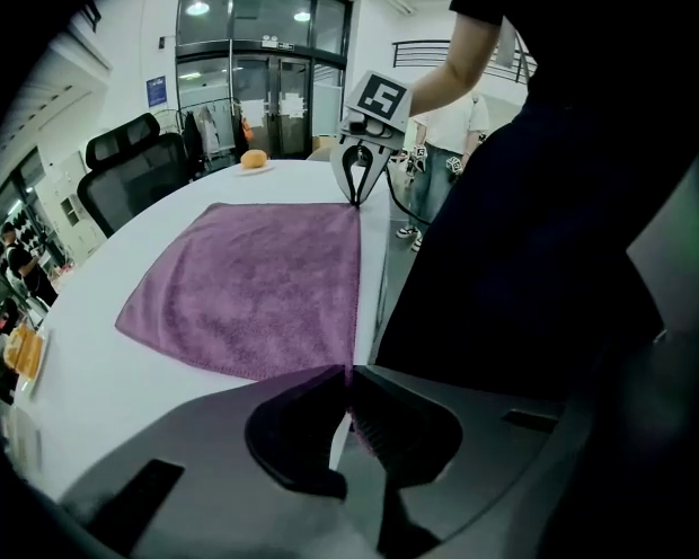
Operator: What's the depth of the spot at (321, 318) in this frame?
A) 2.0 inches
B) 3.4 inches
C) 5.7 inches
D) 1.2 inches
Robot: C
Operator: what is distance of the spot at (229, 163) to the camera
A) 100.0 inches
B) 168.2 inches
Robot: A
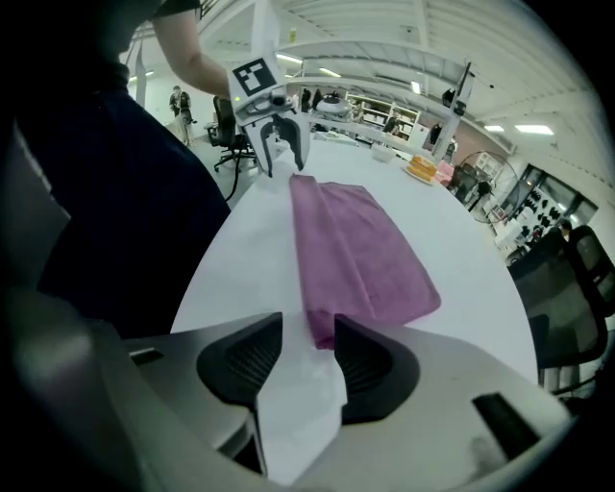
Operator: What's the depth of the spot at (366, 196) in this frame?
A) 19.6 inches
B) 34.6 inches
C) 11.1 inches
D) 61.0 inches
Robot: C
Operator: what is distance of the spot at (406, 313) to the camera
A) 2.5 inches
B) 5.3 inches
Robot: B
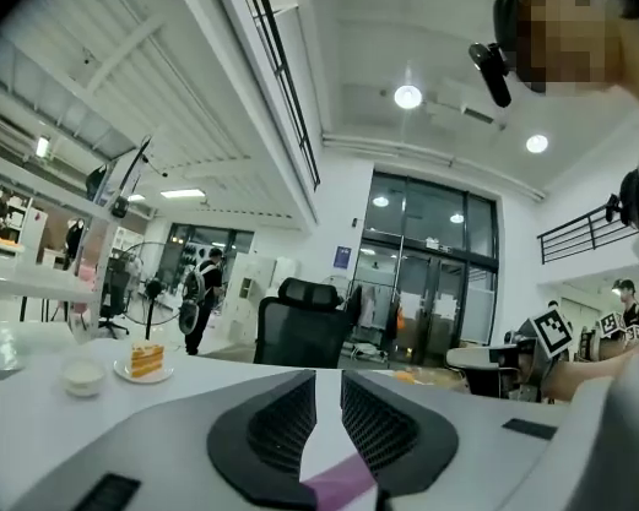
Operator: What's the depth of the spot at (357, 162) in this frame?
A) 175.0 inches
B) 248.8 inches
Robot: A
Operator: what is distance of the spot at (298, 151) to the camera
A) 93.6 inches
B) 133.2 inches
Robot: A
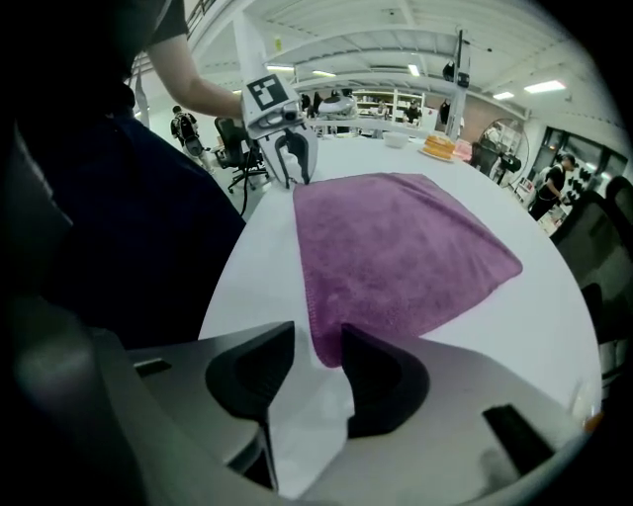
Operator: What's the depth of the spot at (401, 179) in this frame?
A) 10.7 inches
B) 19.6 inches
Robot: A
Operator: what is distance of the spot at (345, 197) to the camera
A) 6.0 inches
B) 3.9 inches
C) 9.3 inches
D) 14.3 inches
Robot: C
